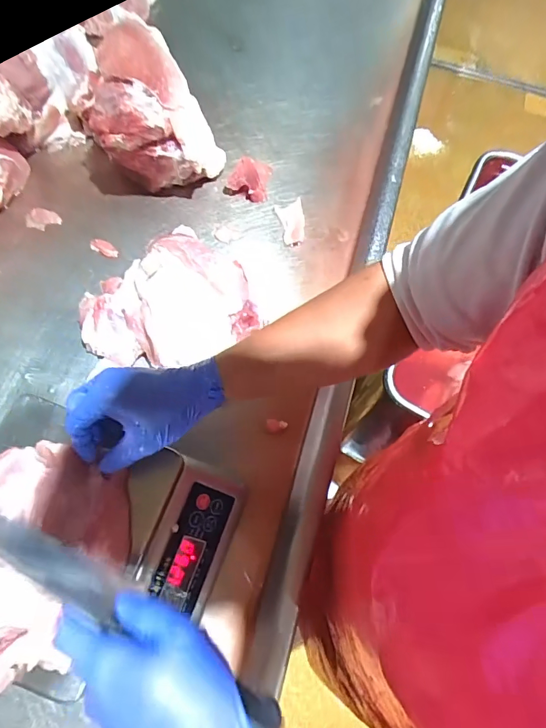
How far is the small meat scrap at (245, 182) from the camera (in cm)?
66.2
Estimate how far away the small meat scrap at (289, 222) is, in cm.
65.4
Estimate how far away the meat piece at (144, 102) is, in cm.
62.1
